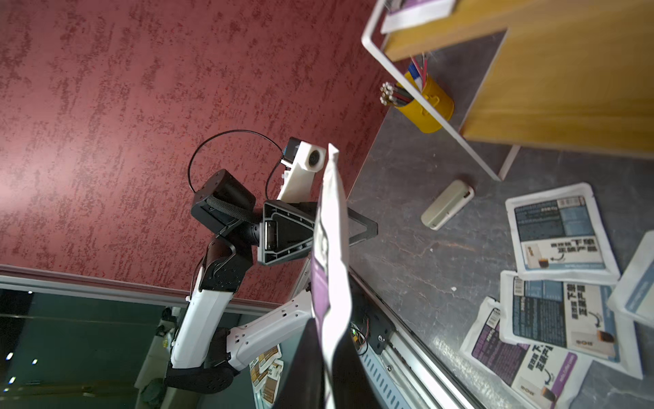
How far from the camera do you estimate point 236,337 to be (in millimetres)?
462

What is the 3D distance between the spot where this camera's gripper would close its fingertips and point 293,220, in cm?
14.7

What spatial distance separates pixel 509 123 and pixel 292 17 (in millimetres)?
577

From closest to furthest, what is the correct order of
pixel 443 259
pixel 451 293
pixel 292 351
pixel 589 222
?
pixel 292 351
pixel 589 222
pixel 451 293
pixel 443 259

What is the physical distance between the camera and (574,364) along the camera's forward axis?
0.281m

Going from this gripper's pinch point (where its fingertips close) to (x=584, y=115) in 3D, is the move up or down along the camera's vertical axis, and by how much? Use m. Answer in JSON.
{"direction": "up", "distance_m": 0.128}

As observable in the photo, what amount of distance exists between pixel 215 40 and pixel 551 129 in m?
0.655

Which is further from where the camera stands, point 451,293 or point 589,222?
point 451,293

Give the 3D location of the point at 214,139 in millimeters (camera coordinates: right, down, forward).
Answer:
(-289, -151, 610)

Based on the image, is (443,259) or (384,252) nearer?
(443,259)

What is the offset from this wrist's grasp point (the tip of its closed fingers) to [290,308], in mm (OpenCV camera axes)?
(-69, 164, 391)

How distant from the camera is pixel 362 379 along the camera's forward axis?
0.209 feet

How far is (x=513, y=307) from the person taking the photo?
0.336m

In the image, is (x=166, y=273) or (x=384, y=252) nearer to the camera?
(x=384, y=252)

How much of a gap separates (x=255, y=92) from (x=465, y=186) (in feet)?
1.793

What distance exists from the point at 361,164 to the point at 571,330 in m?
0.638

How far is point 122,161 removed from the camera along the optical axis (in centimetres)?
54.2

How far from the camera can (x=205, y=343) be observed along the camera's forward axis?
0.403 m

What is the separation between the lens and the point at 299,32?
62.2cm

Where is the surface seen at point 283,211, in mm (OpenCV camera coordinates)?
(-41, 11, 244)

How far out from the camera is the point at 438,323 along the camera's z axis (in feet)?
1.394

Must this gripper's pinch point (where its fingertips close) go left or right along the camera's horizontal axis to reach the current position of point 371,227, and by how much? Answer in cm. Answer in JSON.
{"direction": "right", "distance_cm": 6.2}

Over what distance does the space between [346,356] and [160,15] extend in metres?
0.698

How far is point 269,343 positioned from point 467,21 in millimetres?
534

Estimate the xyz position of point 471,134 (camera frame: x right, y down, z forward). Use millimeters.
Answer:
(204, -84, 314)

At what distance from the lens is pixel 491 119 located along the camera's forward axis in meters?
0.299

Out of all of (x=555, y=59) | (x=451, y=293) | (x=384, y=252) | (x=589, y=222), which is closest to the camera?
(x=555, y=59)
